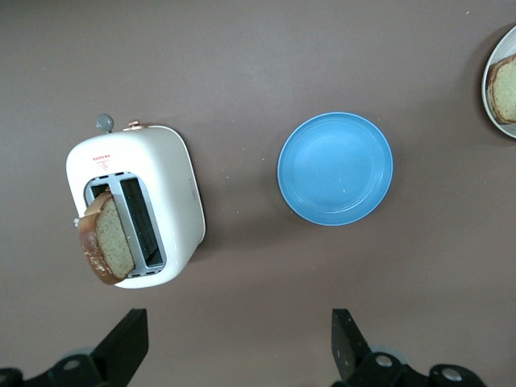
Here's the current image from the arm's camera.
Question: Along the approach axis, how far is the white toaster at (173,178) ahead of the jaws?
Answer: ~29 cm

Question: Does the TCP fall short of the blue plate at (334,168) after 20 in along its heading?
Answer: Nope

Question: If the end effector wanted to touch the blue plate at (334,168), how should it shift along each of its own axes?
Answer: 14 cm to the right, 8 cm up, 40 cm forward

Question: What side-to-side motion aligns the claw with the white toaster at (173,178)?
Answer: 12 cm to the left

